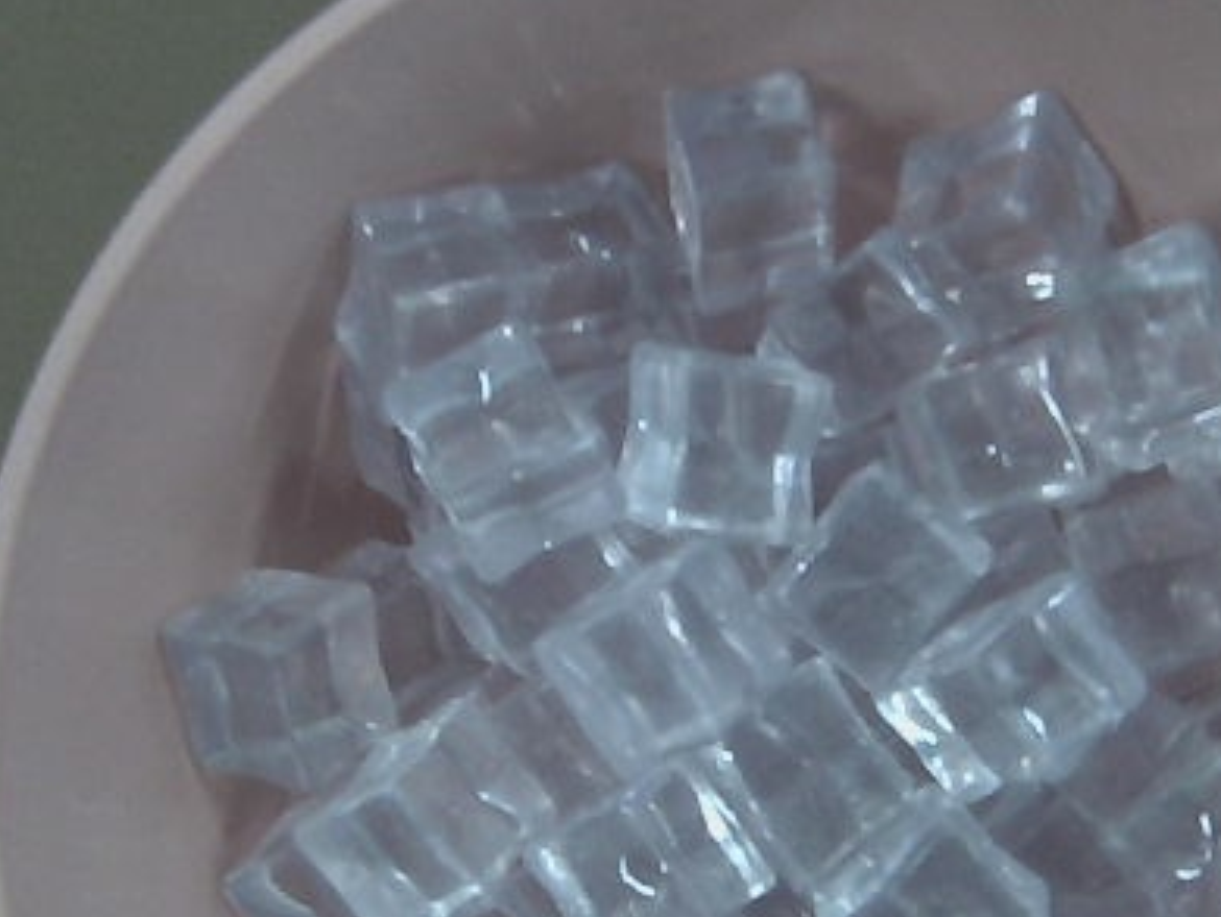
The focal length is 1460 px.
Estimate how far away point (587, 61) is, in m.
0.176
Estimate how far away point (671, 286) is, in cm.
19.4
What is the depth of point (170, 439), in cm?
17.3
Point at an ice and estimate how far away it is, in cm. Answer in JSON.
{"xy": [273, 661], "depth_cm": 19.0}
